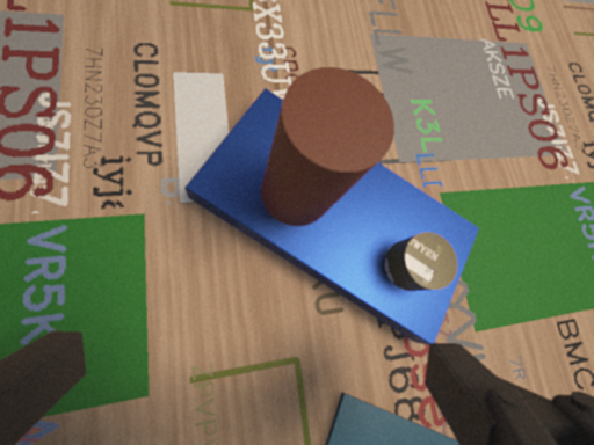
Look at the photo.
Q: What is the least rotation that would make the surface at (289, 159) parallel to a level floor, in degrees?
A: 90°
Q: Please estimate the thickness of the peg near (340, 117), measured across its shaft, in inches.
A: 1.2 inches
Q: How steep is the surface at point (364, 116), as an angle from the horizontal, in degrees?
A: 0°
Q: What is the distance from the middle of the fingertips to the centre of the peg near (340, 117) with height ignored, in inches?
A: 2.5 inches
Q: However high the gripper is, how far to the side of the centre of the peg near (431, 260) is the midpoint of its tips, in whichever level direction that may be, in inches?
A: 2.9 inches
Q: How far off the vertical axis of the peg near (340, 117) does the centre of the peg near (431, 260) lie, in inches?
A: 2.3 inches
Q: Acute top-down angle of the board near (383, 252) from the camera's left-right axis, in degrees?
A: 31°
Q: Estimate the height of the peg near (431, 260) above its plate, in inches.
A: 0.6 inches
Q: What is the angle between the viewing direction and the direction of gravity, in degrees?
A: 19°
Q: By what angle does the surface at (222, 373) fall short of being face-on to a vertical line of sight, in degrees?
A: 0°
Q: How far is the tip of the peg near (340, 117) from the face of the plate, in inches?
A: 2.2 inches
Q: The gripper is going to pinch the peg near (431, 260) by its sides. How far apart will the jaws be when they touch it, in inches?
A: 0.9 inches
